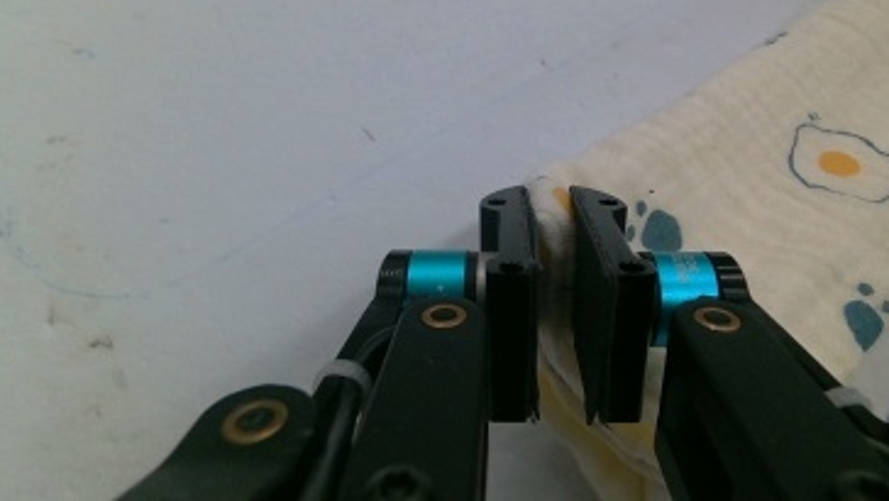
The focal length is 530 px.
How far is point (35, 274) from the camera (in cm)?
13.0
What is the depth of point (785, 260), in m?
0.122
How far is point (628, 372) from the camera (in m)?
0.079
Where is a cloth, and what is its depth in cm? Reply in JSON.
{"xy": [814, 167], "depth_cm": 14.3}
